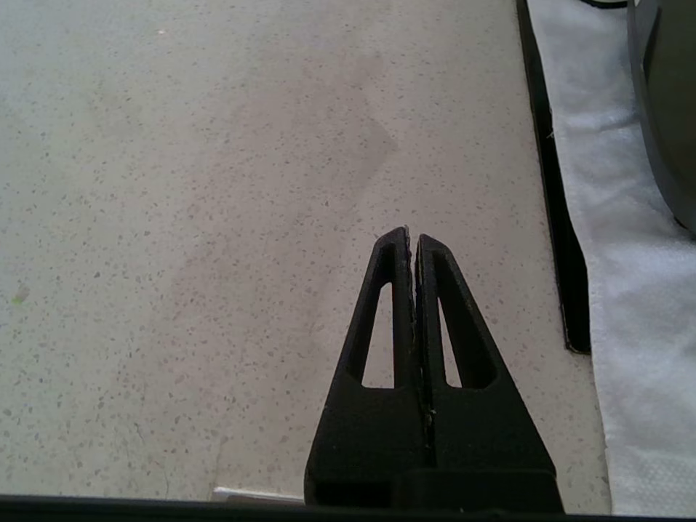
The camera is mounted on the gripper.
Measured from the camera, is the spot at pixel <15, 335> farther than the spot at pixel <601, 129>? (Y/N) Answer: N
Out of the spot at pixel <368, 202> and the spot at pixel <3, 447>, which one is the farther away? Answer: the spot at pixel <368, 202>
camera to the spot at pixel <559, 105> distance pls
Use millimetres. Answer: about 416 millimeters
